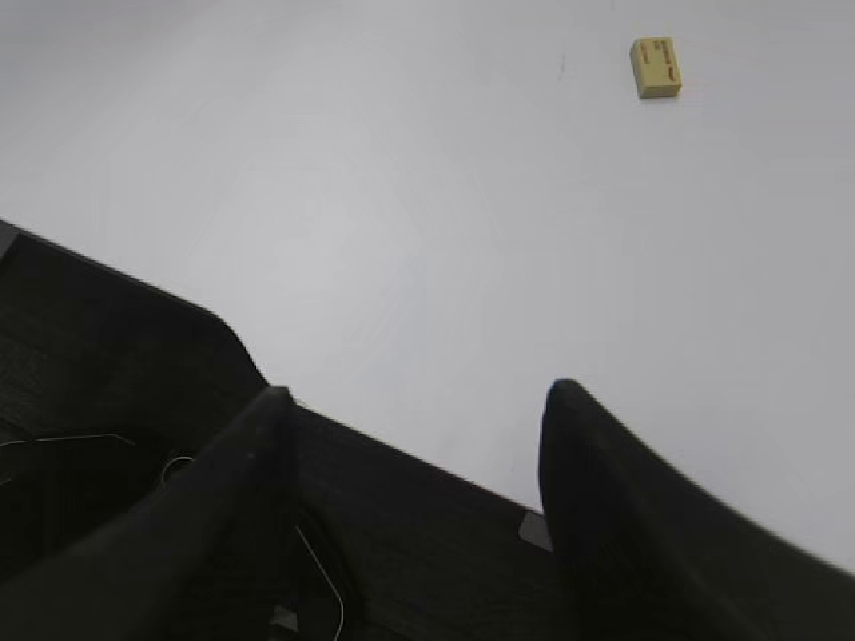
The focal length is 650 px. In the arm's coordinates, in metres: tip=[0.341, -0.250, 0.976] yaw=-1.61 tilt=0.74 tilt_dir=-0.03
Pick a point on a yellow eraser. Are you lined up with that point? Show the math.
Yellow eraser: pixel (655, 59)
Going straight down, the gripper lands at: (418, 501)
Offset right in the picture ≈ 0.130 m
Offset up in the picture ≈ 0.222 m
Picture right, in the arm's axes = (cos(yaw), sin(yaw)) = (cos(-1.61), sin(-1.61)) = (-0.039, -0.999)
Picture up, in the arm's axes = (-sin(yaw), cos(yaw)) = (0.999, -0.039)
Move = offset right × picture right + offset up × picture up = 0.130 × (-0.039, -0.999) + 0.222 × (0.999, -0.039) = (0.217, -0.139) m
Goal = tip + move = (0.341, -0.250) + (0.217, -0.139) = (0.558, -0.389) m
Distance to move = √(0.217² + (-0.139)²) = 0.258 m
Lined up (within 0.02 m)? 0.258 ≥ 0.02, so no
